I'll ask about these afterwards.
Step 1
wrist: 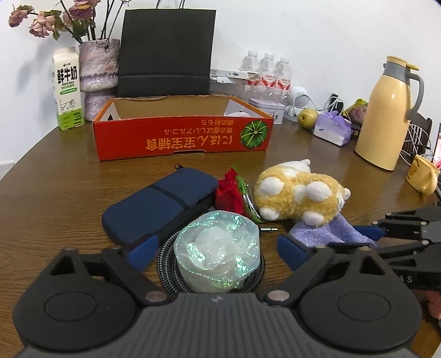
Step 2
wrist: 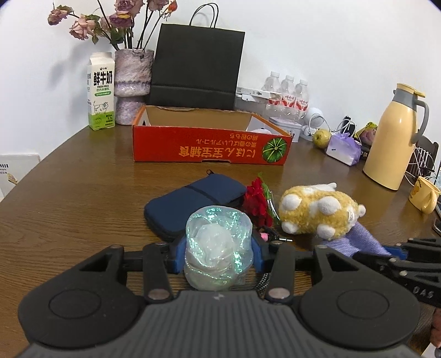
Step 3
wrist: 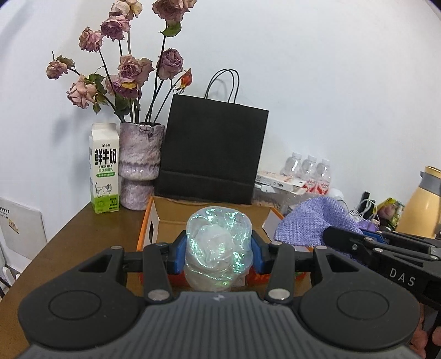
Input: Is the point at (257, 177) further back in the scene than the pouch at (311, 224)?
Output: Yes.
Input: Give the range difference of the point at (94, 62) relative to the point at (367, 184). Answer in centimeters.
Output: -22.9 centimetres.
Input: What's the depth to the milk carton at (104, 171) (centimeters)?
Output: 46.9 centimetres.
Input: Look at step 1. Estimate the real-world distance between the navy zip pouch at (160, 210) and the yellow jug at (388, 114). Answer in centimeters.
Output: 56.5 centimetres.
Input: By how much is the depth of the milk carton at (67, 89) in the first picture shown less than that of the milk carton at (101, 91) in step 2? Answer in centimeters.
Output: 6.5 centimetres.
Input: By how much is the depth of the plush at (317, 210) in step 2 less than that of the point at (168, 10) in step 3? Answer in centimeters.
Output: 5.1 centimetres.
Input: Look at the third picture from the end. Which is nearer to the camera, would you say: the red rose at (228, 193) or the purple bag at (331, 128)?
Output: The red rose.
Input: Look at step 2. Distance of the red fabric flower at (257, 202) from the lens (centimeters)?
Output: 24.3 centimetres.
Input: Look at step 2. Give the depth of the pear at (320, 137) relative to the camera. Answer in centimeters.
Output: 63.6 centimetres.
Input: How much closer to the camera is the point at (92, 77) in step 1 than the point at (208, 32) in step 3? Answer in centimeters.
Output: 8.1 centimetres.
